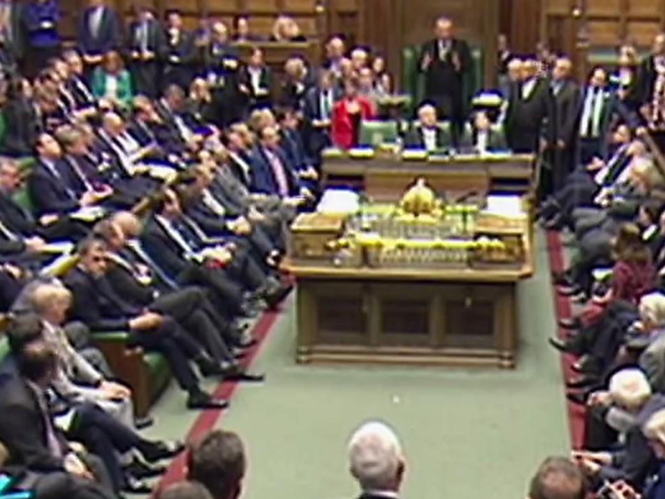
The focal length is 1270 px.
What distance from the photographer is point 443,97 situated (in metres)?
12.9

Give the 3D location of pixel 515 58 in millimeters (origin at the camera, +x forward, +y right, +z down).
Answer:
(14953, 2153, -2246)

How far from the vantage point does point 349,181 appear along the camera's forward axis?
11.5 metres

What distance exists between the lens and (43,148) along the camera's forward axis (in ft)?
30.8

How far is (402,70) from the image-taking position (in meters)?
14.5

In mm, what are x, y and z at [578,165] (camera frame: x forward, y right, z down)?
(12000, 2348, -806)

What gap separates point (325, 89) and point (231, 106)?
1298 mm

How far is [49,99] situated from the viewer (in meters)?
11.3

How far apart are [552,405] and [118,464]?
256 cm

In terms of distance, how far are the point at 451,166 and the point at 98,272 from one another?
447 cm

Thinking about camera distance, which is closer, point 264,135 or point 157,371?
point 157,371

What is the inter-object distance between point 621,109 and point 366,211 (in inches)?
167

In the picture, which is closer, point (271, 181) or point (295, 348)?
point (295, 348)

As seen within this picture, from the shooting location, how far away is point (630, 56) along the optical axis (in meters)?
12.5

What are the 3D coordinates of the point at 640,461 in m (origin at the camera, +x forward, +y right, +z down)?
(4.76, 1.18, 0.81)

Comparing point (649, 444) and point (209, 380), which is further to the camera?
point (209, 380)

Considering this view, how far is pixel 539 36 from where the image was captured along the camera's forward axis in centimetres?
1548

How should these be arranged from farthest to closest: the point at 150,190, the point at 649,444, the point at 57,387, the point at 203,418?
the point at 150,190 > the point at 203,418 > the point at 57,387 > the point at 649,444

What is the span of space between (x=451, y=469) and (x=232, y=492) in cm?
293

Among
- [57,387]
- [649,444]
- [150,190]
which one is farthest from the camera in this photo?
[150,190]

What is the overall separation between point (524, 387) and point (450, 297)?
2.48 ft

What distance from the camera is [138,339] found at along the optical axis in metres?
7.21

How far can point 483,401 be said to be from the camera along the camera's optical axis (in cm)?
728
